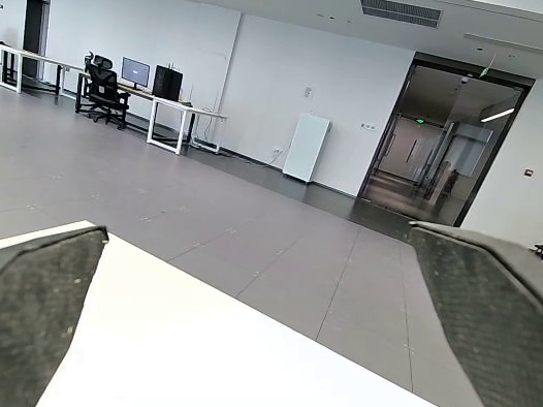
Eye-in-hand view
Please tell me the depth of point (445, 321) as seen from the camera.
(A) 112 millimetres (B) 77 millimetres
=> (B) 77 millimetres
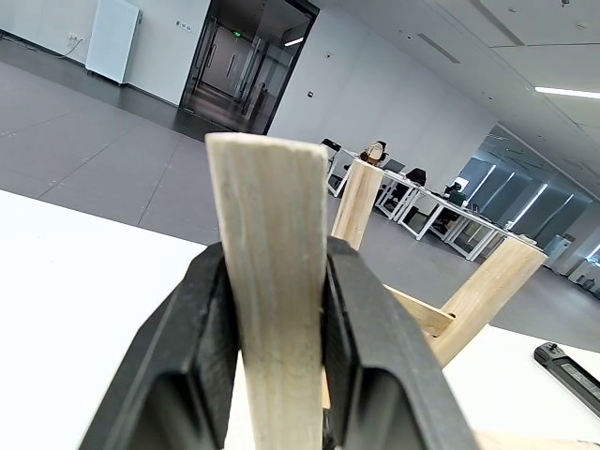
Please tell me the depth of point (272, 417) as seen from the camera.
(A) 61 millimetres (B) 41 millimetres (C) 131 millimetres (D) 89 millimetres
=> (D) 89 millimetres
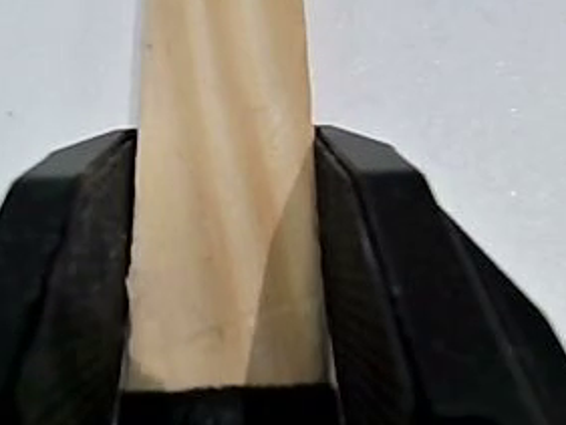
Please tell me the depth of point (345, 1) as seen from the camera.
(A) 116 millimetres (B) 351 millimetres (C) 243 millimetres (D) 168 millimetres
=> (A) 116 millimetres
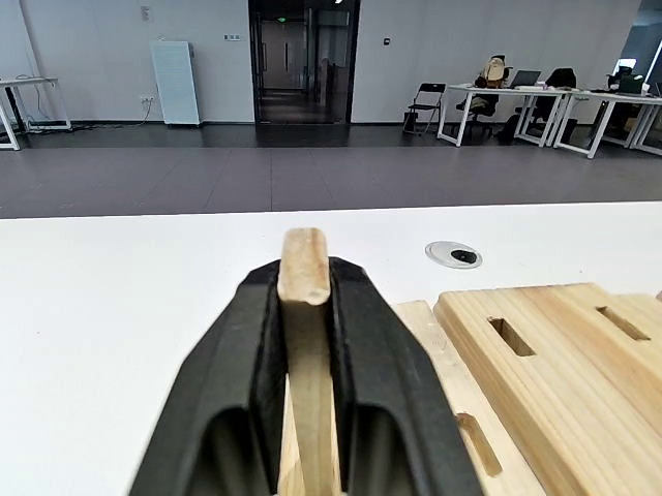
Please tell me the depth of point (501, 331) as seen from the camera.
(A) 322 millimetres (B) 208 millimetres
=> (B) 208 millimetres
